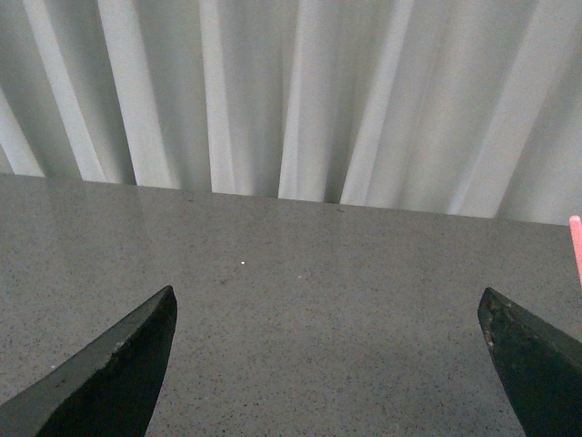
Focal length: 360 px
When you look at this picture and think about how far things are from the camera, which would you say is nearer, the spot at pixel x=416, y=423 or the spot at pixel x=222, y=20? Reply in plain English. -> Between the spot at pixel x=416, y=423 and the spot at pixel x=222, y=20, the lens is nearest to the spot at pixel x=416, y=423.
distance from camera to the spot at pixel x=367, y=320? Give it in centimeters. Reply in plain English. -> The z-distance from the camera to the spot at pixel x=367, y=320 is 44.5 cm.
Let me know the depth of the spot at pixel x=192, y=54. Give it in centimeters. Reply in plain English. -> The camera's distance to the spot at pixel x=192, y=54 comes out to 58.1 cm.
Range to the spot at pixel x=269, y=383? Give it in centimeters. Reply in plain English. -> The estimated depth of the spot at pixel x=269, y=383 from the camera is 36.9 cm.
